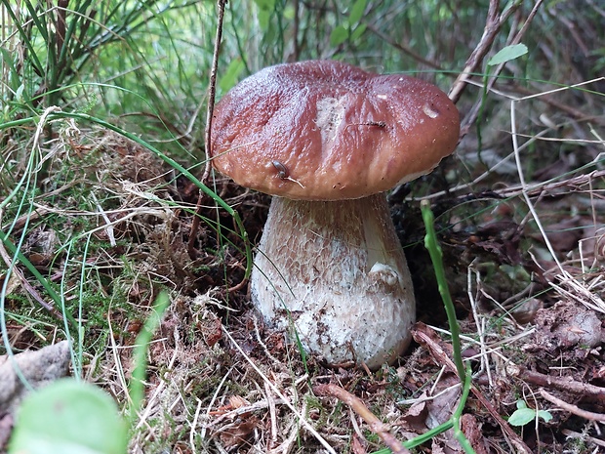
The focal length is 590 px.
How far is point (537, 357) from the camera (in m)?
0.234
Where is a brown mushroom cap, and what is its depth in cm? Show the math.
Pixel: (331, 131)
Opposite edges: (212, 135), (458, 127)
Span in pixels = sqrt((458 - 212)**2 + (135 - 127)**2) = 246 px
Actual span ~ 9.5 cm
Depth = focal length * actual span / span in pixels = 590 * 9.5 / 246 = 22.8 cm
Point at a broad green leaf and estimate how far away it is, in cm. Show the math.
Pixel: (507, 54)
Opposite edges: (487, 63), (526, 46)
Span in pixels = sqrt((526 - 487)**2 + (63 - 46)**2) = 43 px
Actual span ~ 1.8 cm
Depth = focal length * actual span / span in pixels = 590 * 1.8 / 43 = 24.7 cm
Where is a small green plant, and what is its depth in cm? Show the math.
Pixel: (527, 415)
Opposite edges: (510, 415), (550, 414)
Span in pixels = sqrt((550 - 510)**2 + (415 - 414)**2) = 40 px
Actual span ~ 1.4 cm
Depth = focal length * actual span / span in pixels = 590 * 1.4 / 40 = 20.6 cm
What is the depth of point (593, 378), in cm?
22.2
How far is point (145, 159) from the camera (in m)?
0.292
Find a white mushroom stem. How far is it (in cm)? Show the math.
Pixel: (335, 279)
Opposite edges: (274, 197), (395, 357)
Span in pixels = sqrt((395 - 274)**2 + (357 - 197)**2) = 201 px
Actual span ~ 8.8 cm
Depth = focal length * actual span / span in pixels = 590 * 8.8 / 201 = 25.8 cm
